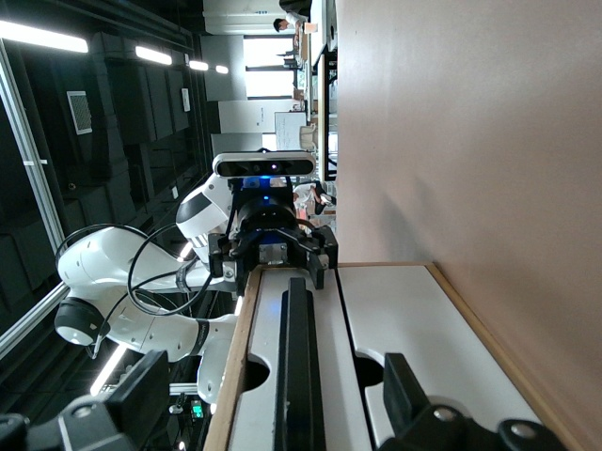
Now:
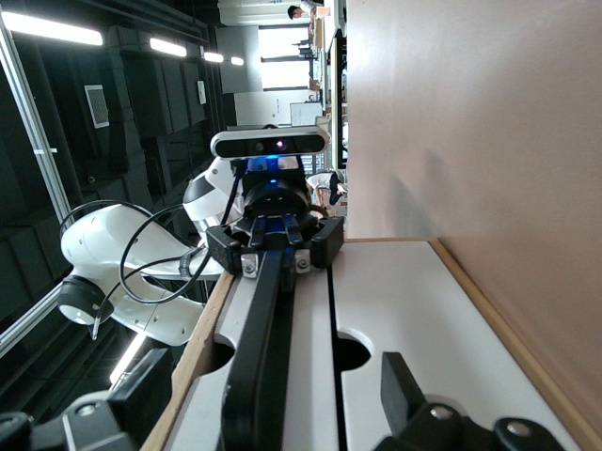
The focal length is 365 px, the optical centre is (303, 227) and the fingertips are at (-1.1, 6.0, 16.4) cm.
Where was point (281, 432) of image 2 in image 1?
[325, 440]
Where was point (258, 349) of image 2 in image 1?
[305, 370]
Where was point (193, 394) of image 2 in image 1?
[240, 408]
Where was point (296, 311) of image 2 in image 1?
[318, 333]
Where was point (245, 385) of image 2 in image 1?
[302, 401]
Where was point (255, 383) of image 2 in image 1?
[308, 399]
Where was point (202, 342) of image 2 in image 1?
[239, 362]
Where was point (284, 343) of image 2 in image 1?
[314, 362]
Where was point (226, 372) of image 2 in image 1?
[268, 389]
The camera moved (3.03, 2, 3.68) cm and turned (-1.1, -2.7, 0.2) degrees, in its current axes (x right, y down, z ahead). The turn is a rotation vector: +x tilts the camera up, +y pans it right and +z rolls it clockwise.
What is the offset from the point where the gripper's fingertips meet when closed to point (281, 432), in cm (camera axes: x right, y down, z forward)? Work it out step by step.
Same point in image 1: (325, 440)
Lens distortion: small
Without the rotation = (325, 440) rotated by (1.1, 2.7, -0.2) degrees = (343, 431)
Shift in x = 343 - 281 = 62 px
Pixels from centre = 343 - 303 = 40 px
Depth = (focal length × move right - pixels from centre × move ahead) / shift = (365 × 3.03 - 40 × 3.68) / 62 = (1105.95 - 147.2) / 62 = 958.75 / 62 = 15.5 cm
Right of the camera = (x - centre x) × depth / focal length = (281 - 303) × 15.5 / 365 = -0.9 cm
Down from the camera = (y - centre y) × depth / focal length = (432 - 227) × 15.5 / 365 = 8.7 cm
Offset = (right, down, depth) - fingertips = (-0.9, 8.7, 15.5) - (-1.1, 6.0, 16.4) = (0.2, 2.7, -0.9) cm
Between the fingers? no
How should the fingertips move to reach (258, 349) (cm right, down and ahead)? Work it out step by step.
Same point in image 1: (305, 370)
Lens distortion: small
Without the rotation = (305, 370) rotated by (1.1, 2.7, -0.2) degrees = (323, 362)
Shift in x = 323 - 258 = 65 px
Pixels from centre = 323 - 303 = 20 px
Depth = (focal length × move right - pixels from centre × move ahead) / shift = (365 × 3.03 - 20 × 3.68) / 65 = (1105.95 - 73.6) / 65 = 1032.35 / 65 = 15.9 cm
Right of the camera = (x - centre x) × depth / focal length = (258 - 303) × 15.9 / 365 = -2.0 cm
Down from the camera = (y - centre y) × depth / focal length = (349 - 227) × 15.9 / 365 = 5.3 cm
Offset = (right, down, depth) - fingertips = (-2.0, 5.3, 15.9) - (-1.1, 6.0, 16.4) = (-0.9, -0.7, -0.5) cm
Between the fingers? yes
